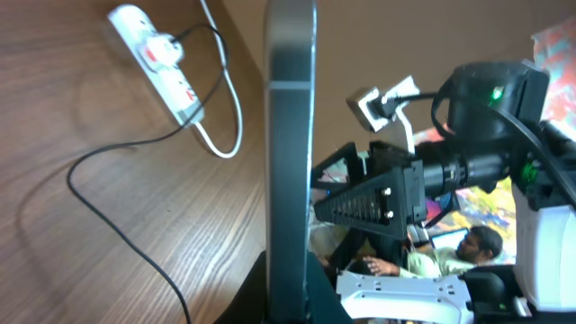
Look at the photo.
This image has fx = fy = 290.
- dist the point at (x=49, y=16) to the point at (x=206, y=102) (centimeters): 27.0
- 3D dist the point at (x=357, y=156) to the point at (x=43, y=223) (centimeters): 34.6
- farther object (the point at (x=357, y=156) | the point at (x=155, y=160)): point at (x=155, y=160)
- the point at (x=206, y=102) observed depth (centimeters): 58.9
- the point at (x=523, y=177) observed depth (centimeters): 27.9
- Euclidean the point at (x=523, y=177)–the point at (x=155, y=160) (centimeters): 45.8
